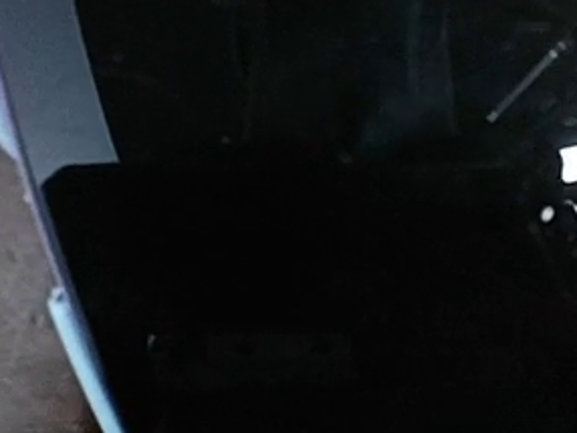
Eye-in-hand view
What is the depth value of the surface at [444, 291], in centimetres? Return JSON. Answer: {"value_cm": 7.3}
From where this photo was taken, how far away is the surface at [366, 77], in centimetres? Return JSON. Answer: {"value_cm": 6.3}
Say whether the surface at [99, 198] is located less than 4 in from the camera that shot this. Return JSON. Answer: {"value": true}
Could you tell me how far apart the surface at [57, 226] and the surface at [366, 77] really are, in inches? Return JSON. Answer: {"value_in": 1.5}
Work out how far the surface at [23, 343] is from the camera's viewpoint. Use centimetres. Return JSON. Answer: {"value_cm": 9.4}
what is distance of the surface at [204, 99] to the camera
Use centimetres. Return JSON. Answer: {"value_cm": 6.6}
